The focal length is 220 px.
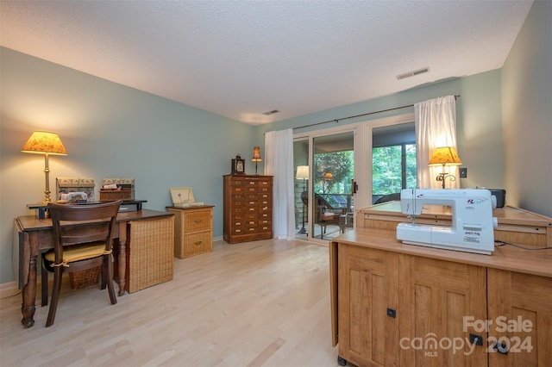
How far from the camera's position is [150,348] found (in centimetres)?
145

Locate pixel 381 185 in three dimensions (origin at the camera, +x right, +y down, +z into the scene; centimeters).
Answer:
(167, 3, 349)

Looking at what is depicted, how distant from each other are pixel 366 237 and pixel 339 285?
0.34m

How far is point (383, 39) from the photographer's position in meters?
2.07

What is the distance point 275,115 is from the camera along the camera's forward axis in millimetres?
4371

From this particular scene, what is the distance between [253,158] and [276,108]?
1.19 meters

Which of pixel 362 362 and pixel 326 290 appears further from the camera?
pixel 326 290

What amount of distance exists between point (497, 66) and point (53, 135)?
4.88 metres

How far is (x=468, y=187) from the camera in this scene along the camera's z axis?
109 inches

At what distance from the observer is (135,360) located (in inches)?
52.8

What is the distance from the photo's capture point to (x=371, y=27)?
192cm

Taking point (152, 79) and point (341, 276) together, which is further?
point (152, 79)

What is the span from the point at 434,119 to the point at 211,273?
11.3 ft

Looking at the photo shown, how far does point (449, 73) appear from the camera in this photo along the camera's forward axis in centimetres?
270

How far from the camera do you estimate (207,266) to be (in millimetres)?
2885

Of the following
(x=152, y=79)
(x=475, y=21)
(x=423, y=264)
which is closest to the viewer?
(x=423, y=264)

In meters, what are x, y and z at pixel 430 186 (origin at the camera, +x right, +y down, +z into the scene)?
(2.03, 0.04, 2.89)

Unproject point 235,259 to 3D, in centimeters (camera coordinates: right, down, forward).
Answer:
(-57, 109, 316)

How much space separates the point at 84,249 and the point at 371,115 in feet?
13.0

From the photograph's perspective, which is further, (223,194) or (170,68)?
(223,194)

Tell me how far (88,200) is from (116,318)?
1.55 metres

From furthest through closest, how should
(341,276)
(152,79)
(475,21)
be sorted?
1. (152,79)
2. (475,21)
3. (341,276)

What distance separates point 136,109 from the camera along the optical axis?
126 inches
